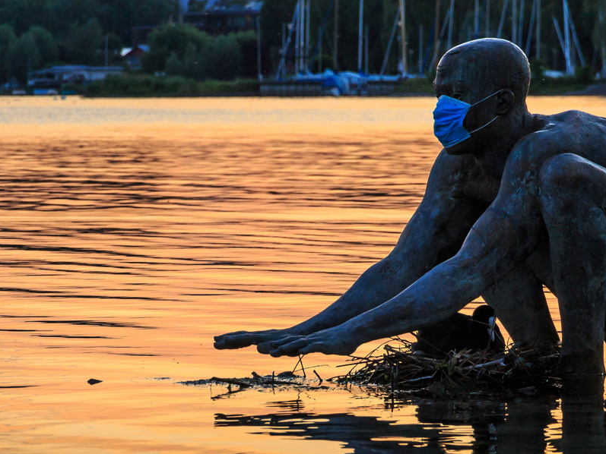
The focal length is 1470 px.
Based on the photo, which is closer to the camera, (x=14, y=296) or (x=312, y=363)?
(x=312, y=363)

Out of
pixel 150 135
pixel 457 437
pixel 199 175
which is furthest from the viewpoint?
pixel 150 135

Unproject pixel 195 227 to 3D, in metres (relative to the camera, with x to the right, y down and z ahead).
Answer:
(-1.20, 0.00, 16.46)

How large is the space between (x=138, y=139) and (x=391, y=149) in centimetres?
1142

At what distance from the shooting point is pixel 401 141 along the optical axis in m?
44.2

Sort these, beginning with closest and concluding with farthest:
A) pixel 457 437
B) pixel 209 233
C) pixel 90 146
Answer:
pixel 457 437 < pixel 209 233 < pixel 90 146

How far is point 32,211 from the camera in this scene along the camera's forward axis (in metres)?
19.0

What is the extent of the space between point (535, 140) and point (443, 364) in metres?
1.23

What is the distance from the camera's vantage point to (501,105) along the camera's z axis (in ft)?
21.8

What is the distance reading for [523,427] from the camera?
6331mm

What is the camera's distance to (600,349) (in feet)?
22.2

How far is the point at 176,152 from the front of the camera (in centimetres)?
3710

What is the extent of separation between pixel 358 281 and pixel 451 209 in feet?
1.89

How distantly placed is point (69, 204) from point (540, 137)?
47.5 feet

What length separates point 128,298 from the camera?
10.7m

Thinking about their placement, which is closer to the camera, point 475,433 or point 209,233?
point 475,433

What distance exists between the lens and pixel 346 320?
23.3ft

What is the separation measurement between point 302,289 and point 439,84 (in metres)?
4.55

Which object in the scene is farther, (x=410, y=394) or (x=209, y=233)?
(x=209, y=233)

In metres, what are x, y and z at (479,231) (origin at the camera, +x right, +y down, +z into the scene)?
(0.77, 0.02, 6.43)

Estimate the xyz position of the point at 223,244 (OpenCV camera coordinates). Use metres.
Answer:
(-0.78, 0.18, 14.43)

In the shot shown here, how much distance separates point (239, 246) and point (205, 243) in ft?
1.64

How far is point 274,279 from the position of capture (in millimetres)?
11581
